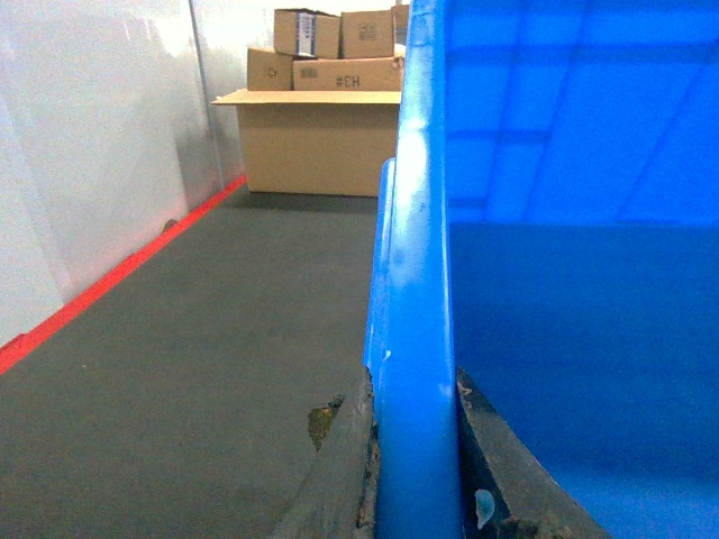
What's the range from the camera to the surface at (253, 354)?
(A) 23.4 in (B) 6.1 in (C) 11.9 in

(A) 23.4 in

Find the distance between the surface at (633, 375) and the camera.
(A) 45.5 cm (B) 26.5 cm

(B) 26.5 cm

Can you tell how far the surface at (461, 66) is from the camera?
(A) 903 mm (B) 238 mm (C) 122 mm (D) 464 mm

(B) 238 mm

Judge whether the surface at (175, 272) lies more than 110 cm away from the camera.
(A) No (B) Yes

(A) No

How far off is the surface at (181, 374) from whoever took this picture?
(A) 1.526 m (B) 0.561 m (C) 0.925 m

(B) 0.561 m

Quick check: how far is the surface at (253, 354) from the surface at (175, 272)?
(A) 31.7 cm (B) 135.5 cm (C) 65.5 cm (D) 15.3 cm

(A) 31.7 cm

